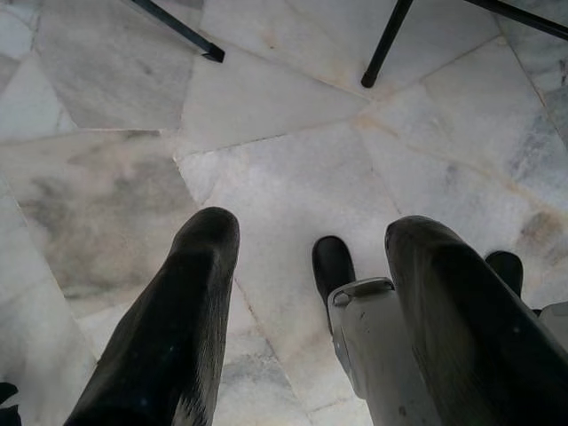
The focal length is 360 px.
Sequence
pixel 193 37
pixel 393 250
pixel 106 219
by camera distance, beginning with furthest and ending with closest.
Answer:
pixel 106 219 → pixel 193 37 → pixel 393 250

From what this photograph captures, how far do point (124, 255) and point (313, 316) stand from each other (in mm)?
365

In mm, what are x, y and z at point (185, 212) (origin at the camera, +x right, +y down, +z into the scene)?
(-186, -2, 660)

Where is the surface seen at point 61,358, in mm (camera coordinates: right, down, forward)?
(-423, 271, 671)

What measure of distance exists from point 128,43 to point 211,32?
0.159 meters

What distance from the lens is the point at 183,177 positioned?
66.1 cm

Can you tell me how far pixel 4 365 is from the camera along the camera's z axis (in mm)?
678

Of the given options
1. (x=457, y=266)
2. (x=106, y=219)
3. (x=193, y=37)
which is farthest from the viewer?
(x=106, y=219)

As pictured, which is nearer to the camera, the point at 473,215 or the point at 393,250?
the point at 393,250

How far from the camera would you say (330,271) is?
0.605 m

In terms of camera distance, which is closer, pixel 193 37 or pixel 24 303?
pixel 193 37

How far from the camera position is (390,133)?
64.5 cm

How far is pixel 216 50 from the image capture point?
2.102ft

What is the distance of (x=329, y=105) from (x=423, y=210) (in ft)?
0.831

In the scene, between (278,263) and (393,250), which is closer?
(393,250)

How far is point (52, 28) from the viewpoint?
0.677 m

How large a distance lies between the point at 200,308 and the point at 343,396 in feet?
2.190

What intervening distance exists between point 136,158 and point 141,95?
0.118m

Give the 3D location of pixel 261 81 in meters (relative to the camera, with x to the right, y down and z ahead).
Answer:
(-0.048, -0.241, 0.656)

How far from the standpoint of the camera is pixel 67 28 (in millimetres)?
675

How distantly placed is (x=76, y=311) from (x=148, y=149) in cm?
33.2

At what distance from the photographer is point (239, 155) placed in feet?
2.152

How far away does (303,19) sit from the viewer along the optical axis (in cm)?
65.3
